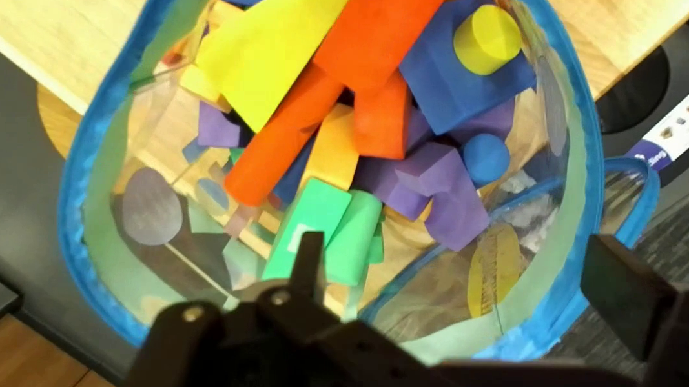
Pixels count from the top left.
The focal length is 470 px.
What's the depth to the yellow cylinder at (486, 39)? roughly 0.278 metres
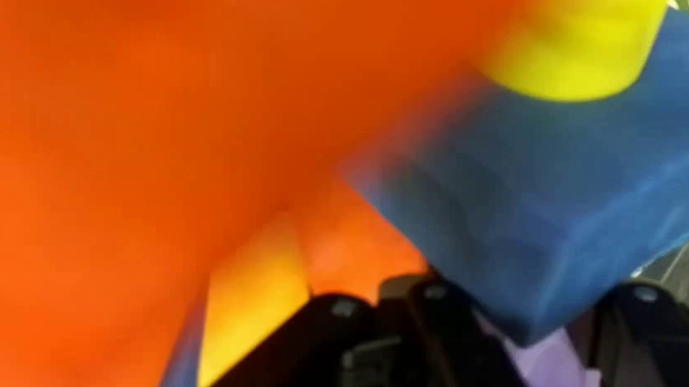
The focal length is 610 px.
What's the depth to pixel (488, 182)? roughly 0.120 metres
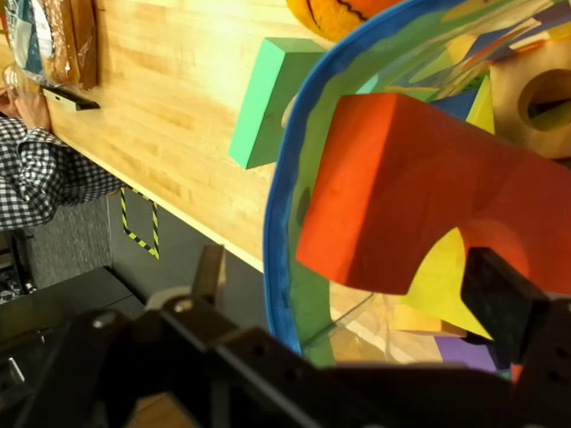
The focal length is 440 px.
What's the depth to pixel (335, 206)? roughly 0.168 metres
